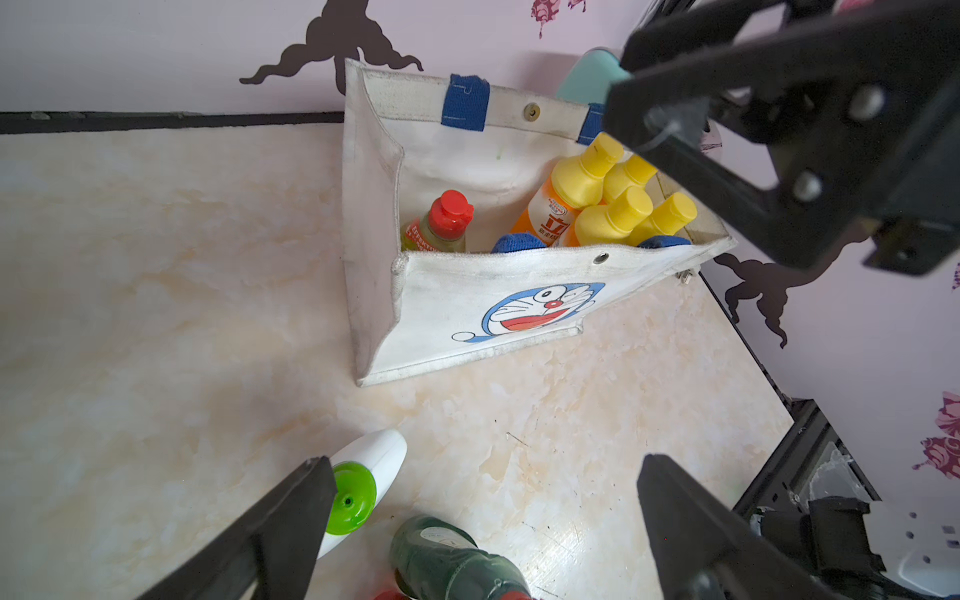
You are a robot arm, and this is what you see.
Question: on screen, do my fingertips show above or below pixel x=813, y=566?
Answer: above

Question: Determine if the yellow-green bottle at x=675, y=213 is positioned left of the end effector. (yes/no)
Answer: no

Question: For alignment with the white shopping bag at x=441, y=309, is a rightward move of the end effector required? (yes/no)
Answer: no

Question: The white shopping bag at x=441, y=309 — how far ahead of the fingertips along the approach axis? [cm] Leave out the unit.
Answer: 15.0

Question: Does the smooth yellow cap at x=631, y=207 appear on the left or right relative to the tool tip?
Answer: right

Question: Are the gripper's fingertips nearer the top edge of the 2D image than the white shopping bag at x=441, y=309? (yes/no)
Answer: no

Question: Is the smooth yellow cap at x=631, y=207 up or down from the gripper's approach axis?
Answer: up

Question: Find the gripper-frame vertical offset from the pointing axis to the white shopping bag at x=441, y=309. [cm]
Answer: down by 3.6

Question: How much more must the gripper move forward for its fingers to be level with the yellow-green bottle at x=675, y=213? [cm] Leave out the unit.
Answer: 22.7

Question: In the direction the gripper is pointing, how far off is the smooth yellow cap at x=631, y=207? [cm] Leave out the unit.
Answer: 20.7

